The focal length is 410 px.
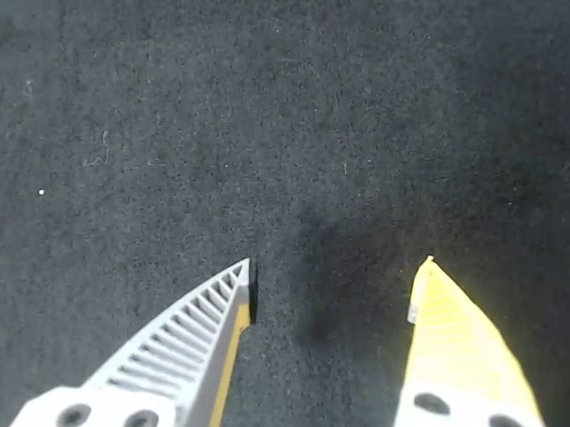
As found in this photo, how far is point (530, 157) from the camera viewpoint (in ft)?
0.483

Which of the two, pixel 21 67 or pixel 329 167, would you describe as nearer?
pixel 329 167

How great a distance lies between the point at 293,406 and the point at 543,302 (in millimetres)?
93

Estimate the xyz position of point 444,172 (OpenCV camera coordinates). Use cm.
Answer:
(5.8, -1.5, 15.0)

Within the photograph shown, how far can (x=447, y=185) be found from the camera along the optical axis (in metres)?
0.149

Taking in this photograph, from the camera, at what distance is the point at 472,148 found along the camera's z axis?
15.0cm

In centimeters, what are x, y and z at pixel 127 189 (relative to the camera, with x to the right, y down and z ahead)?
(-6.3, -1.0, 16.4)

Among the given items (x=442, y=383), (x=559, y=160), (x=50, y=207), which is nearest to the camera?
(x=442, y=383)

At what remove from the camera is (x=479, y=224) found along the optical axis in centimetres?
14.7

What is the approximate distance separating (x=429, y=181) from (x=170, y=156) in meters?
0.100

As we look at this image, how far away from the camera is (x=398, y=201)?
0.151 m

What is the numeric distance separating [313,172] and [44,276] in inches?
4.55

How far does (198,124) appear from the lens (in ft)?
0.535

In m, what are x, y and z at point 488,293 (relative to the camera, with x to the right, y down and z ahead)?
(0.070, 0.028, 0.144)

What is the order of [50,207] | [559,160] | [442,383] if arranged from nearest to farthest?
[442,383], [559,160], [50,207]

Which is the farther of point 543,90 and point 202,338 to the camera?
point 543,90

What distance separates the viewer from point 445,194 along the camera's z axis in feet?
0.489

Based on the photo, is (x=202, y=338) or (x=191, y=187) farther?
(x=191, y=187)

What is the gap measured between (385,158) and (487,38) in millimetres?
58

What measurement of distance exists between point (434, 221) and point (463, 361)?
2.83 inches

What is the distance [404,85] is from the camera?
0.155 metres

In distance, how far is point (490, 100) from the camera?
151 mm

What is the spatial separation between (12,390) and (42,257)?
54mm
